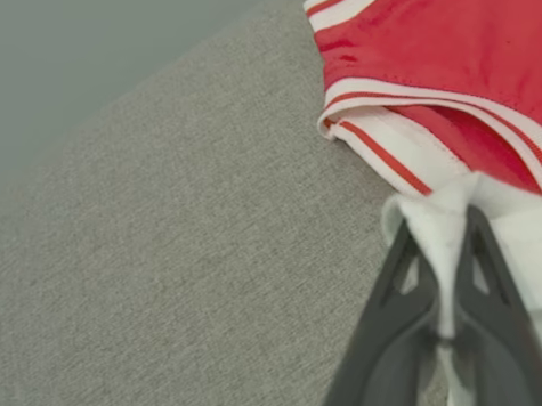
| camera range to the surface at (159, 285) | 0.246 m |
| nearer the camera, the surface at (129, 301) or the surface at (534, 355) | the surface at (534, 355) |
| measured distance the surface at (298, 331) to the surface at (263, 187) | 0.068 m |
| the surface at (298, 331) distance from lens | 0.198 m |
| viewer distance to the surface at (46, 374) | 0.259 m |
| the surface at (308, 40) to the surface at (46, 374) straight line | 0.188 m |
